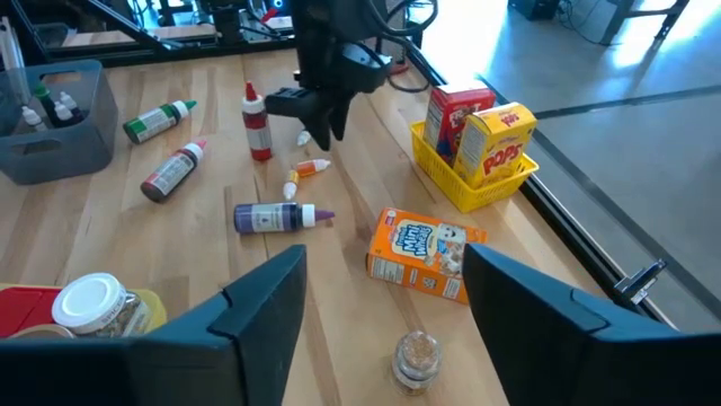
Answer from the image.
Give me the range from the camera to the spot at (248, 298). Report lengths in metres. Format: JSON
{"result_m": 0.07}
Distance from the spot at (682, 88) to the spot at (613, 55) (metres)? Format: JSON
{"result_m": 0.53}
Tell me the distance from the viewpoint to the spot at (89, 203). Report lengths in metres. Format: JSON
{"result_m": 0.48}
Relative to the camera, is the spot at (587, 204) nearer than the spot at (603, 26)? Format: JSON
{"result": true}
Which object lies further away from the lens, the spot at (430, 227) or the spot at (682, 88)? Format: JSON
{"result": "spot at (682, 88)"}
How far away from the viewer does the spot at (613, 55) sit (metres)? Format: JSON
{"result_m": 2.76}
